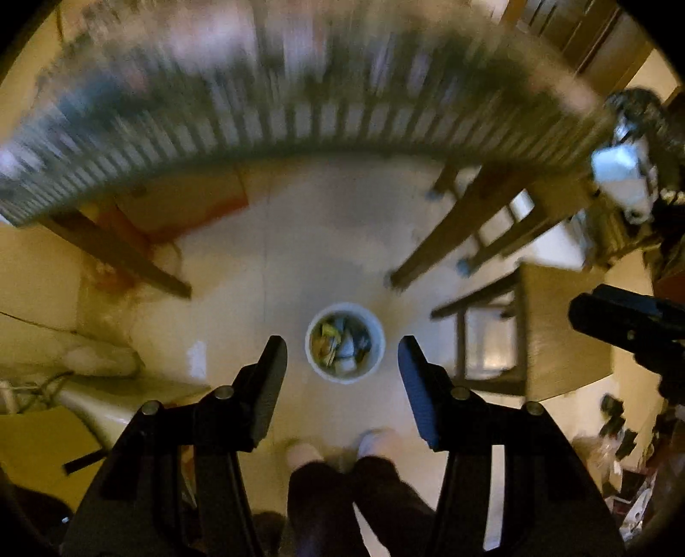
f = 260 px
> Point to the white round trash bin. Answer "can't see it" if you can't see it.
[345, 377]
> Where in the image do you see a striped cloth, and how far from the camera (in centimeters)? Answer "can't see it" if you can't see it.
[300, 115], 15.3 cm
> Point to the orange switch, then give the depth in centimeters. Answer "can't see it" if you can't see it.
can't see it
